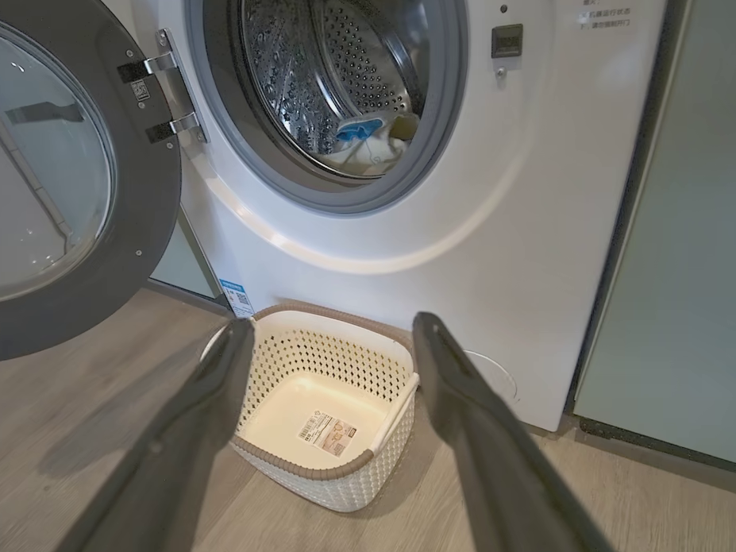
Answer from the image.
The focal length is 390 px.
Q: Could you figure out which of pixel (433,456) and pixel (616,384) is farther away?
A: Pixel (433,456), I'd say.
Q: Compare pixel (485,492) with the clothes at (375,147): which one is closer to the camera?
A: That would be pixel (485,492).
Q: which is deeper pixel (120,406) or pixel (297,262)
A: That would be pixel (120,406).
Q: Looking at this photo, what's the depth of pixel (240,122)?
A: The camera is 47.4cm from pixel (240,122).
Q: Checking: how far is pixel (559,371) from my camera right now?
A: Roughly 43.7cm.
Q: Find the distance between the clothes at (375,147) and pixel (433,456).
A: Around 43.4cm, point to point.
